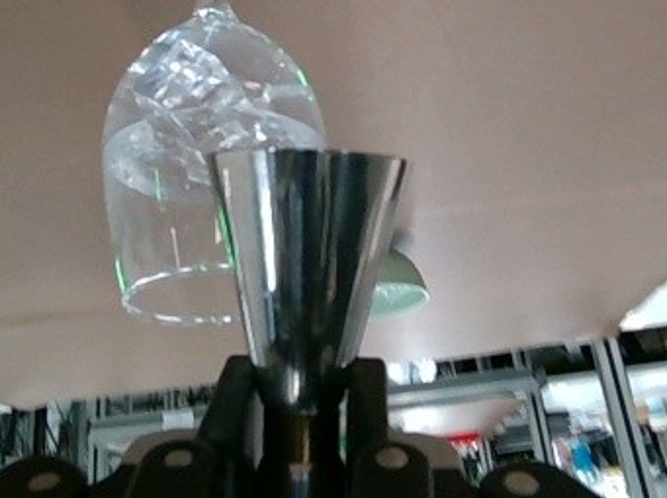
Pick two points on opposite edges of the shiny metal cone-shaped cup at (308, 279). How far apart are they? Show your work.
Actual size ≈ 4.9 cm
Edge pixels: (308, 151), (308, 413)
Size in the image = 413 - 151 = 262 px
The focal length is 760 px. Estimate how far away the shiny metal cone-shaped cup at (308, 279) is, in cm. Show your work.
Distance from the camera = focal length · actual size / size in the image = 760 · 4.9 / 262 = 14.2 cm
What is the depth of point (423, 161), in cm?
64.1
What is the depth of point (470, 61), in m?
0.51
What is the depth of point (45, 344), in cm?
104.1
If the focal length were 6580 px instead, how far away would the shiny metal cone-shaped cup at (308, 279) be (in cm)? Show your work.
Distance from the camera = focal length · actual size / size in the image = 6580 · 4.9 / 262 = 123.1 cm
